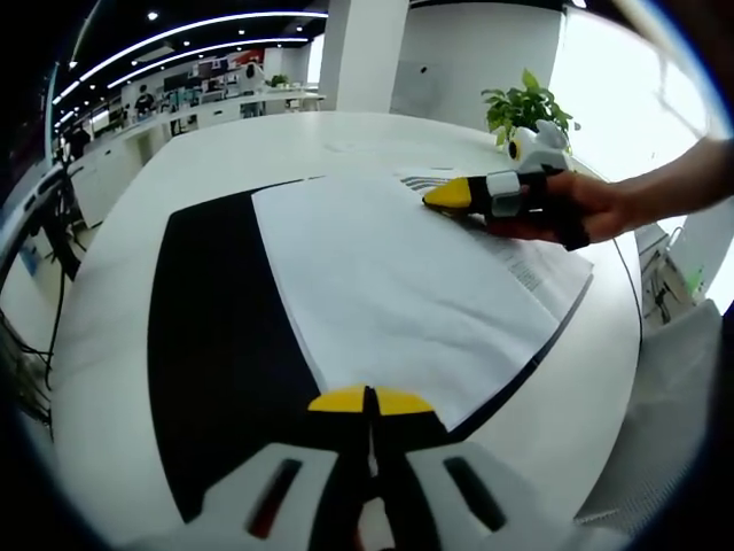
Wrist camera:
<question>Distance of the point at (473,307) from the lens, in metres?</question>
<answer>0.168 metres.</answer>
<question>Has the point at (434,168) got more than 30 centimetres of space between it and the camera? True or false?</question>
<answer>True.</answer>
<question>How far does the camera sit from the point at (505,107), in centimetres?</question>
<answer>60.8 centimetres.</answer>
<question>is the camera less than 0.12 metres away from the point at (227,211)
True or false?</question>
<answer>False.</answer>
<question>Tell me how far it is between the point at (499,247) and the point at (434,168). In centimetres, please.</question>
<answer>23.8 centimetres.</answer>
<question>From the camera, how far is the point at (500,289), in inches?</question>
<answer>7.2 inches.</answer>
